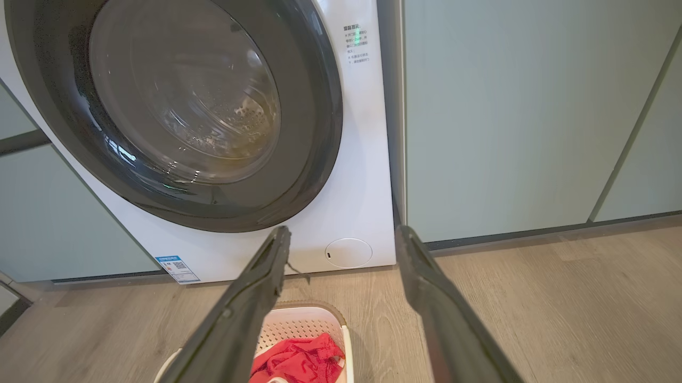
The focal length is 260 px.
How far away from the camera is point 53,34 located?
331mm

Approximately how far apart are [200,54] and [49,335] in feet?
3.115

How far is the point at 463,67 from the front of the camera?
400mm

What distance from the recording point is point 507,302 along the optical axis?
21.87 inches

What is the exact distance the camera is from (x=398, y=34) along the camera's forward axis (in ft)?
1.228

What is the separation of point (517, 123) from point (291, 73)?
38.9 centimetres

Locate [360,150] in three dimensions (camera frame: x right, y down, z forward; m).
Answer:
(0.038, -0.069, 0.465)

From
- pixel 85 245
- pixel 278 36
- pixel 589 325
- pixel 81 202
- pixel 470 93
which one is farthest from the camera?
pixel 85 245

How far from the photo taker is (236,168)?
49.6 centimetres

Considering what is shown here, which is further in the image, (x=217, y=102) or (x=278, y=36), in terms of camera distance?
(x=217, y=102)

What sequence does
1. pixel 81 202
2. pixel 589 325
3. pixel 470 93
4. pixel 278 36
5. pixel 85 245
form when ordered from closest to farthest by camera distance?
pixel 278 36 → pixel 470 93 → pixel 589 325 → pixel 81 202 → pixel 85 245

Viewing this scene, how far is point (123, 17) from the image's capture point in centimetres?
34.2

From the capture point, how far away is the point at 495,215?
0.575 m

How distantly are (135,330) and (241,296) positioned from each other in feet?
2.797

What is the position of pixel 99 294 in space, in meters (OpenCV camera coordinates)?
(-0.758, 0.334, 0.803)

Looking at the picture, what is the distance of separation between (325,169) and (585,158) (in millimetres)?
504

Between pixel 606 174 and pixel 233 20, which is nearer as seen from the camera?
pixel 233 20

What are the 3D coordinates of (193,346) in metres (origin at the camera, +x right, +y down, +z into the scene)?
(-0.035, 0.037, 0.062)

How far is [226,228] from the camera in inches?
20.75

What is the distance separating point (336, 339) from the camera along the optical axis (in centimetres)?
48.1

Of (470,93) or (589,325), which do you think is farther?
(589,325)

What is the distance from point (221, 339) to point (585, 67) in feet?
1.923

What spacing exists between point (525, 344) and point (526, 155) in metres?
0.361
